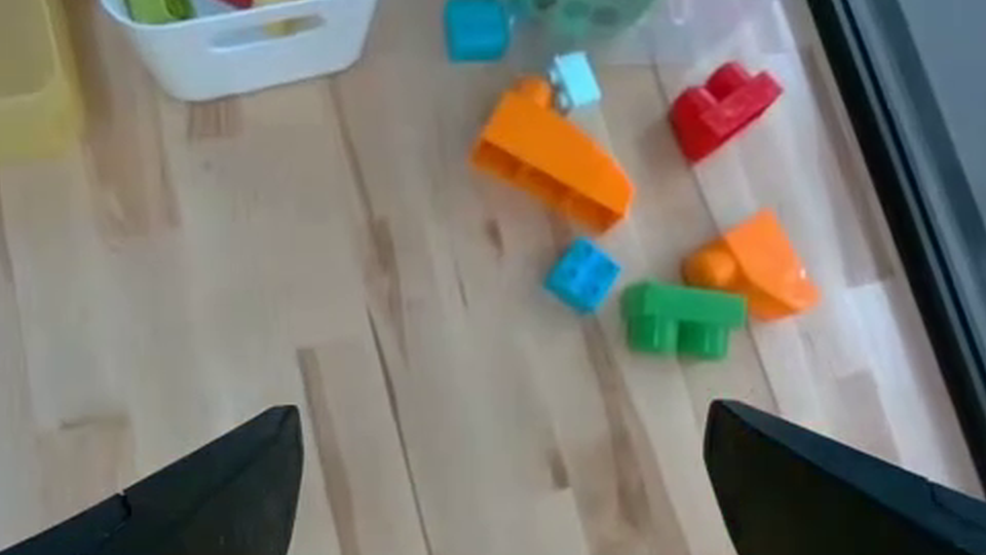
**Question:** To get the green block near (680, 319) more centred, should the arm rotate the camera a bit left?
**Answer:** no

**Question:** If the robot collected items in top-down order as shown in the photo, which of the green block near (680, 319) or the orange block near (535, 149) would be collected later?
**Answer:** the green block

